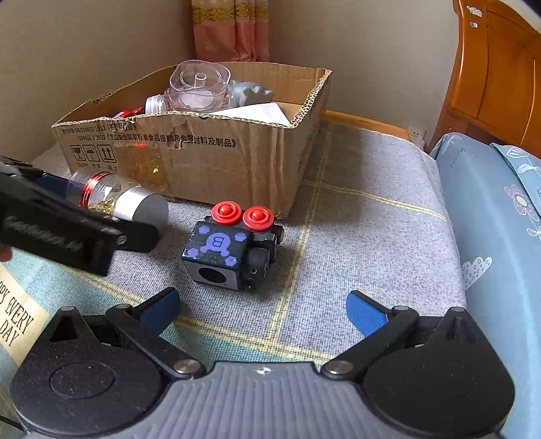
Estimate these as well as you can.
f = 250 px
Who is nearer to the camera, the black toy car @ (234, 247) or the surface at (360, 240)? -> the black toy car @ (234, 247)
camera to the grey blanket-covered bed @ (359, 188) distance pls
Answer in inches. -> approx. 9.2 in
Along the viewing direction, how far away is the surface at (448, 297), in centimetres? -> approx. 15.0 cm
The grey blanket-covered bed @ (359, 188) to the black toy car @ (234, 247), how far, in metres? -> approx. 0.146 m
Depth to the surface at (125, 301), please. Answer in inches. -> approx. 5.6 in
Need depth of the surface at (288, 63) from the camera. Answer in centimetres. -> approx. 92.3 cm
